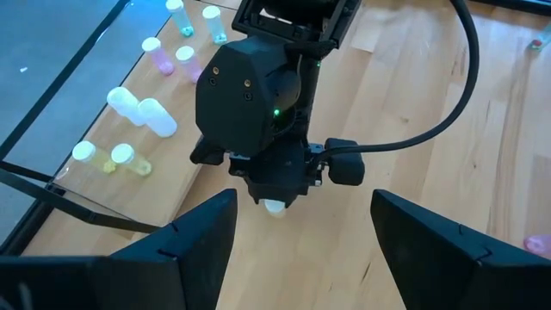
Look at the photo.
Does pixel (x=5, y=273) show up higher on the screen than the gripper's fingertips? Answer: No.
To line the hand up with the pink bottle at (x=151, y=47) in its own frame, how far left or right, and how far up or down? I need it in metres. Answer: Move the gripper 0.203 m left and 0.069 m up.
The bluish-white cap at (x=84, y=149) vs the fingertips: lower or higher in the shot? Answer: In the shot, the bluish-white cap at (x=84, y=149) appears higher than the fingertips.
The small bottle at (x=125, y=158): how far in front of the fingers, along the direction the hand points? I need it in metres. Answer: 0.235 m or so.
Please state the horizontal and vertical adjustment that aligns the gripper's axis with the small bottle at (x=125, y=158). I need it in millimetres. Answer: Go 206 mm left and 66 mm down.
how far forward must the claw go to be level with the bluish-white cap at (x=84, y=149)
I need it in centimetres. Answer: 24.7 cm ahead.
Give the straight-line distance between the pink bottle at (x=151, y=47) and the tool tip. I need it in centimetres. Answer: I estimate 41.3 cm.
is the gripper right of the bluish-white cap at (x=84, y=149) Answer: Yes.
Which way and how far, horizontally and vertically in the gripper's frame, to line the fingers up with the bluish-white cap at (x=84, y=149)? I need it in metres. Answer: It's 0.265 m left and 0.058 m down.
